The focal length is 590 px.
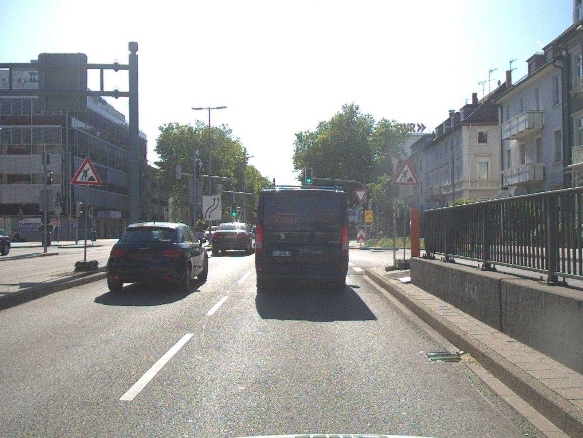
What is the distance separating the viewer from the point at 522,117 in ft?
135

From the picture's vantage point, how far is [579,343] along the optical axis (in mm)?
5373

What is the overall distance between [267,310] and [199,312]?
3.82 feet

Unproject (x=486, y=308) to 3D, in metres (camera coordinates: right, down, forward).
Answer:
(2.71, 1.19, 8.11)

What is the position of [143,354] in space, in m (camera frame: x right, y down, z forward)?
(-1.65, 1.44, 6.60)

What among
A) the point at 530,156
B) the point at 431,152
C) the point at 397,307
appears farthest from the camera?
the point at 431,152

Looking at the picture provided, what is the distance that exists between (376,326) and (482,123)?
55.8 m

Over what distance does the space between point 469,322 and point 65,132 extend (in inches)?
2717

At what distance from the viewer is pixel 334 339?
7.78 meters

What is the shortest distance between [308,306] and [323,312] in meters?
0.81

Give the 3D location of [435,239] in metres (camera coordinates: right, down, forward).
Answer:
(3.09, 0.42, 12.55)

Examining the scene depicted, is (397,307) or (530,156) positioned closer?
(397,307)

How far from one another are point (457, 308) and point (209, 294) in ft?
17.4

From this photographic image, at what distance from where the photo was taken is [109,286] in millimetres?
11936

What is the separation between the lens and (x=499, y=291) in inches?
295

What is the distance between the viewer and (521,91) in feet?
145

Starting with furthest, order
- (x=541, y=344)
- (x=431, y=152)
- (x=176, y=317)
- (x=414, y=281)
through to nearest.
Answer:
(x=431, y=152) > (x=414, y=281) > (x=176, y=317) > (x=541, y=344)

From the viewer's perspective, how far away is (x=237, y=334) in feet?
26.4

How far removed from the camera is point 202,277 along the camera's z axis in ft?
47.4

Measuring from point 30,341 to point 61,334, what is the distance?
0.41m

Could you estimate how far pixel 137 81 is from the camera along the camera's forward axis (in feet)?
68.6

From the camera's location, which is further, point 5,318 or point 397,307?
point 397,307

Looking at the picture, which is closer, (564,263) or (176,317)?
(564,263)
